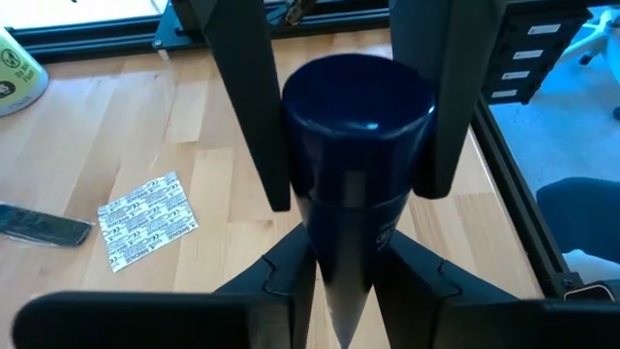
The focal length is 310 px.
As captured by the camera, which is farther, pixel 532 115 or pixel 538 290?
pixel 532 115

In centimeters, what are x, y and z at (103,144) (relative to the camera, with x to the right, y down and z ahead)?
(-26.7, -4.2, 39.6)

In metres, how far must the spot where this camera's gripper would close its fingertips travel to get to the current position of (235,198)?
0.248

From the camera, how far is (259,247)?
30.8cm

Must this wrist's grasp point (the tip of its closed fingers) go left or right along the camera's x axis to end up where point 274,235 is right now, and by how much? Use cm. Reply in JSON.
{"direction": "left", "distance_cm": 4.8}

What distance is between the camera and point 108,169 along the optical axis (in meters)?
0.374

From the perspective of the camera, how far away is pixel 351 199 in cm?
6.0

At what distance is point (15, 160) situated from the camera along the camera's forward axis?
0.392 metres

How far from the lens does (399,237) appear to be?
9.0 centimetres

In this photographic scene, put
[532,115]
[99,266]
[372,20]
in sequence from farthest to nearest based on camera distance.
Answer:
1. [532,115]
2. [372,20]
3. [99,266]

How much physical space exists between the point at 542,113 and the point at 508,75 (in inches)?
43.29

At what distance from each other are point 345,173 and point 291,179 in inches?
0.66

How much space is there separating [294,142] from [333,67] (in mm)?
17

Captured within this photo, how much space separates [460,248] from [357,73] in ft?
0.924

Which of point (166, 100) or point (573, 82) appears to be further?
point (573, 82)

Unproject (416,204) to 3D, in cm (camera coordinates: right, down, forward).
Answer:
(10.6, 2.7, 32.2)

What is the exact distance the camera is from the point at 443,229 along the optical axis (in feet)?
1.001

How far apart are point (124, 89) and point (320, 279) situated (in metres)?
0.390

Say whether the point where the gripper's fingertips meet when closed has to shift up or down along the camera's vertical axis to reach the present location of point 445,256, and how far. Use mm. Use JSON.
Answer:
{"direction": "down", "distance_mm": 54}

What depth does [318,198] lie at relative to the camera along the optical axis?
0.063m

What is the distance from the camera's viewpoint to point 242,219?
1.067ft

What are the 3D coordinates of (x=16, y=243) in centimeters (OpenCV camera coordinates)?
(-31.3, 7.0, 32.9)

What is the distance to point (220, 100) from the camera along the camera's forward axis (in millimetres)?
423

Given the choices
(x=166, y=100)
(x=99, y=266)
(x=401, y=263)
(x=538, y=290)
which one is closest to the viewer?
(x=401, y=263)

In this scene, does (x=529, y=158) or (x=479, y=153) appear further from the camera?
(x=529, y=158)

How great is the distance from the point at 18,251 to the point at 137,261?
0.133 meters

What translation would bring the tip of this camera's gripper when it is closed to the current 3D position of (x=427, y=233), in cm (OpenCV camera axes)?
(10.2, 3.5, 19.5)
